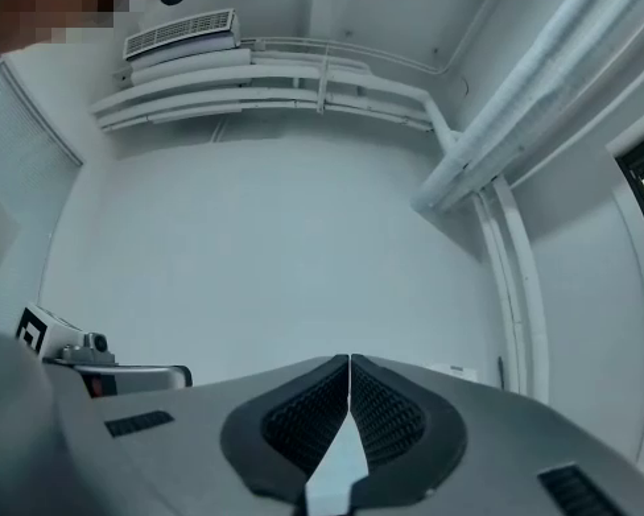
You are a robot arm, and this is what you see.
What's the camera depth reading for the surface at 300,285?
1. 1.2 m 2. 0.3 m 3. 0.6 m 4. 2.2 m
1

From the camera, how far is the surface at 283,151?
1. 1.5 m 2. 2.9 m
1

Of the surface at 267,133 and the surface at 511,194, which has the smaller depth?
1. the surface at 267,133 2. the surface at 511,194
2

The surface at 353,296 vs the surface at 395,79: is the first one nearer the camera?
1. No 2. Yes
2

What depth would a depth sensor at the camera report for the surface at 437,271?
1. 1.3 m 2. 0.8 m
1

